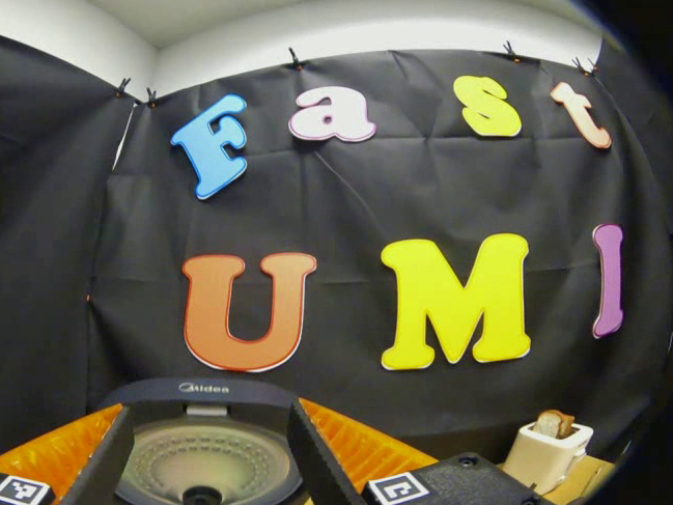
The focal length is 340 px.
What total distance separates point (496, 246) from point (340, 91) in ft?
1.956

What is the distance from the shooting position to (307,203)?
2.537 feet

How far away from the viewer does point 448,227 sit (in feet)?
2.272

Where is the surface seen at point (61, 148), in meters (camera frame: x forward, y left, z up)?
(0.631, 0.720, 0.356)

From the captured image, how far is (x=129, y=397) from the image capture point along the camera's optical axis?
172mm

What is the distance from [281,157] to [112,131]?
58.0 cm

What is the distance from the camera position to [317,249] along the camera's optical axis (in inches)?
28.84

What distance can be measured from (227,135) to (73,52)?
0.955 meters

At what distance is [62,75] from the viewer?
60.5cm

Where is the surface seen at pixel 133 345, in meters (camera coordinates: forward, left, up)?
(0.636, 0.465, -0.256)

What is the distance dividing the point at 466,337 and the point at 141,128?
3.766 feet

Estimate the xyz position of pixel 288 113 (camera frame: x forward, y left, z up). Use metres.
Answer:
(0.845, 0.104, 0.440)

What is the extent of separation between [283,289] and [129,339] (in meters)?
0.400

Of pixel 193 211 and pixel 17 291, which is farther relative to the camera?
pixel 193 211

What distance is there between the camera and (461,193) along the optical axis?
2.323ft

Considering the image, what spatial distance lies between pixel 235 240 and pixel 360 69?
26.29 inches

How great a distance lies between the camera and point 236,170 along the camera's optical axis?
0.809 m

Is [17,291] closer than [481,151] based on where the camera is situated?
Yes

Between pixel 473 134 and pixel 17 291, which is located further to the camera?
pixel 473 134

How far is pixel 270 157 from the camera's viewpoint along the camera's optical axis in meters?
0.819

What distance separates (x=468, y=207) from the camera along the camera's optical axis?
0.697 meters
